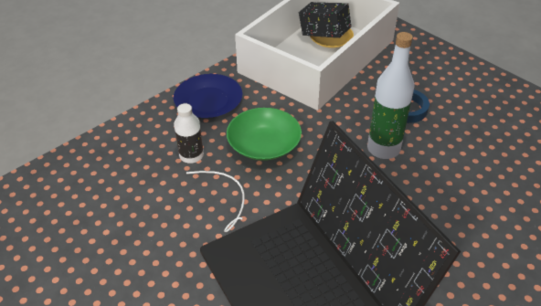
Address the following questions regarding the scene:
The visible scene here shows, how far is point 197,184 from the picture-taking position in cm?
124.3

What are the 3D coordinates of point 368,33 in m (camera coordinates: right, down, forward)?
(0.251, -0.306, 1.460)

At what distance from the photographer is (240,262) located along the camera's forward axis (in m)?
1.084

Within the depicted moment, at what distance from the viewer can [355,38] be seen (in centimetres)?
142.1

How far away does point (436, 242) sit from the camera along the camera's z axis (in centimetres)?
89.1

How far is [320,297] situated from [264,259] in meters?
0.130

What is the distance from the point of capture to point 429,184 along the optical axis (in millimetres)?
1236

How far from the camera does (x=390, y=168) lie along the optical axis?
1.271 metres

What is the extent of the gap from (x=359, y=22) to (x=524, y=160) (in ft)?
2.022

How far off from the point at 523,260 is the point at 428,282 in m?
0.295

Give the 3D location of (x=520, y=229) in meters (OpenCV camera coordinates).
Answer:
(0.501, 0.154, 1.150)

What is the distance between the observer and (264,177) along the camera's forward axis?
1255mm

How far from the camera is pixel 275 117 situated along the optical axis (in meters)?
1.360

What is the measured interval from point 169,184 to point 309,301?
16.31 inches

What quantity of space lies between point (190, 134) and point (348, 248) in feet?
1.377

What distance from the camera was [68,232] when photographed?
115.2 centimetres

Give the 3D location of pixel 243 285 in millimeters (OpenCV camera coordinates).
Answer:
(-50, 245, 1049)

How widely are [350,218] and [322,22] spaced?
674mm
